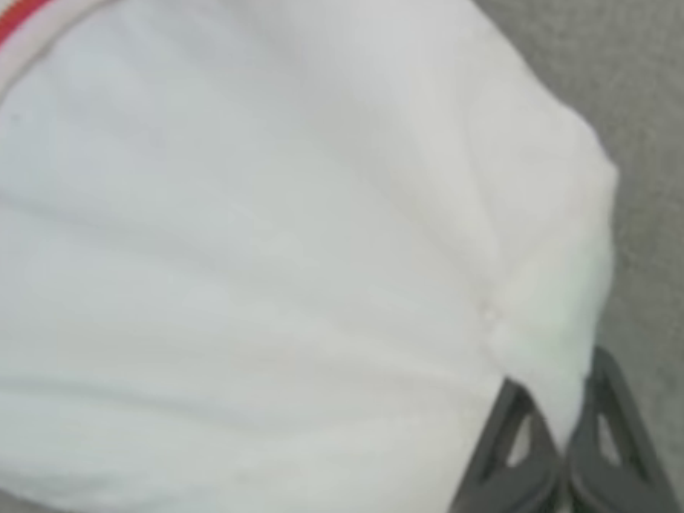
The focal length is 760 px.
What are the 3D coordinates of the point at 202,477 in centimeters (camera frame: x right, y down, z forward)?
(-2.4, 3.9, 14.0)

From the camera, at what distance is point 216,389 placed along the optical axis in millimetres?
140

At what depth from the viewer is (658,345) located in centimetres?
14.6

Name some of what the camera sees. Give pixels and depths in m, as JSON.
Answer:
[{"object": "garment", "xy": [192, 241], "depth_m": 0.144}]

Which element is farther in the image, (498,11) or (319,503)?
(498,11)

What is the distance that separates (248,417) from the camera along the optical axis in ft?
0.454

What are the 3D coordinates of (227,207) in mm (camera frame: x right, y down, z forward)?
(-19, -8, 143)

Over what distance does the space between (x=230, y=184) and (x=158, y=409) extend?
0.042 m

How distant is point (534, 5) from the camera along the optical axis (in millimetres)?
167

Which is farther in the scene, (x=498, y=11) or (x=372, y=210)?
(x=498, y=11)

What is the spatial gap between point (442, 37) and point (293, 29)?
0.029m

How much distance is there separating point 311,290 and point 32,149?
0.187 feet

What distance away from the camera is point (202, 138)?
149 millimetres

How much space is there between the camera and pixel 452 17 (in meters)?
0.153

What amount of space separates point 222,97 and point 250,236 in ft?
0.094

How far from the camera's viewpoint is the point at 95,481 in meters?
0.145

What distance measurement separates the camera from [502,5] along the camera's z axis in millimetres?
168
